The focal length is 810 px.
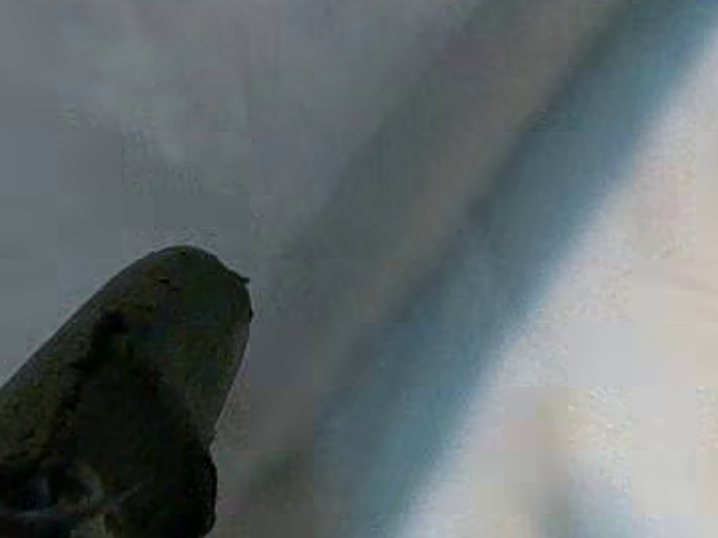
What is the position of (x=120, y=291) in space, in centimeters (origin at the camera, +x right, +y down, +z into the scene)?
(-2.4, 0.2, 8.7)

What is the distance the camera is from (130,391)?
75 millimetres

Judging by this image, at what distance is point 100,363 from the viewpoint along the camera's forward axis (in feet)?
0.24

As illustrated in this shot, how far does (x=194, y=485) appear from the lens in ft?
0.27

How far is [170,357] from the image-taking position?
0.268ft

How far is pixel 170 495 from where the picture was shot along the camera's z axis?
78 millimetres

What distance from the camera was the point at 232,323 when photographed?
9.9 cm

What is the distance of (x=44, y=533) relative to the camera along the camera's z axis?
0.06 metres

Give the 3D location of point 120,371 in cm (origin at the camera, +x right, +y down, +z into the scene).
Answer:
(-2.1, 0.9, 7.5)

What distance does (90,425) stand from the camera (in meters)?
0.07

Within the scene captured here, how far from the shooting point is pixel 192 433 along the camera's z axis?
0.08 meters
